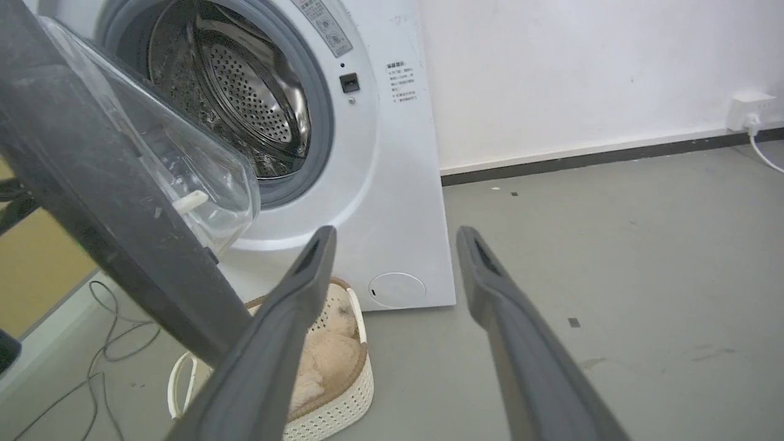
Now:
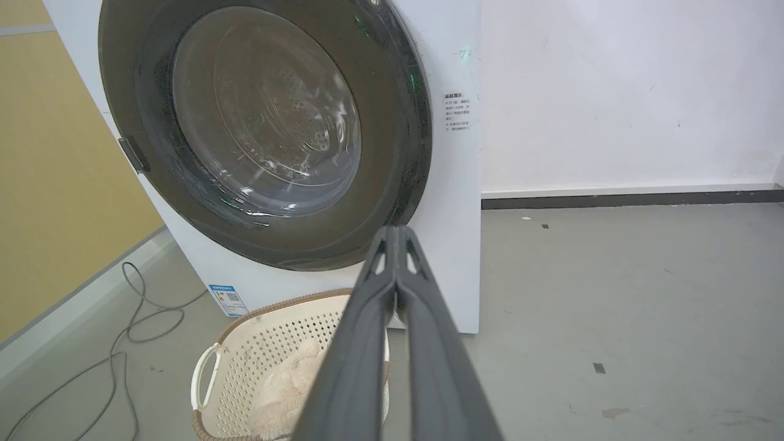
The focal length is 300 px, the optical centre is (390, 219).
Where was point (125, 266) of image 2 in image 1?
[92, 285]
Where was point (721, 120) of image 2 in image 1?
[672, 72]
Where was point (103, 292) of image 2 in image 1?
[73, 315]
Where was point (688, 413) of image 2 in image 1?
[660, 355]
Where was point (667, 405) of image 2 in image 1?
[640, 349]
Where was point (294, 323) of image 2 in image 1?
hidden
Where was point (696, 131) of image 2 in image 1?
[649, 85]
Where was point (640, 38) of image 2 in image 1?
out of view
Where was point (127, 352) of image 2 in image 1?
[104, 372]
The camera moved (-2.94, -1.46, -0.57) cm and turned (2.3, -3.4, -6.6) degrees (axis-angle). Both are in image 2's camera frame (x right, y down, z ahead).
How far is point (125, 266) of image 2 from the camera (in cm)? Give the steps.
In image 1: (92, 285)
Lens distortion: too large to triangulate
Estimated depth ≈ 101.2 cm
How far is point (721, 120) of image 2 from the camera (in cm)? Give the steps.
In image 1: (672, 72)
Lens distortion: too large to triangulate
Estimated depth ≈ 75.5 cm
